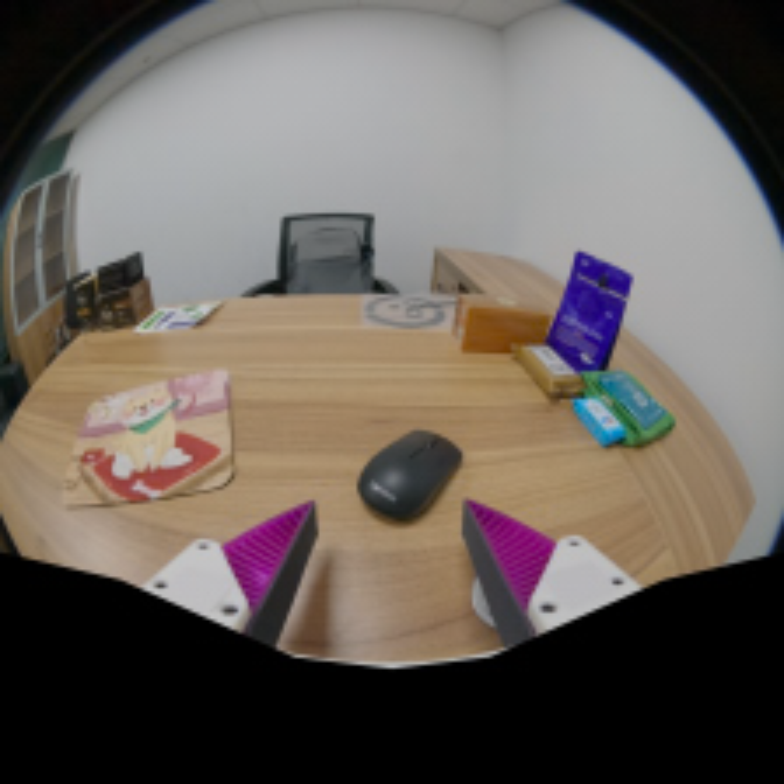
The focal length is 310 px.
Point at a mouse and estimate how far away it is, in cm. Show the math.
Position in the image: (407, 474)
Edge pixels: (384, 448), (433, 498)
Apparent size = √((433 - 384)² + (498 - 448)²) = 70 px
Actual size ≈ 5.8 cm
Distance from the camera = focal length × actual size / apparent size = 310 × 5.8 / 70 = 25.7 cm
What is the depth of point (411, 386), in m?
0.386
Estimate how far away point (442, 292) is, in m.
1.214
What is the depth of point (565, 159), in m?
0.828
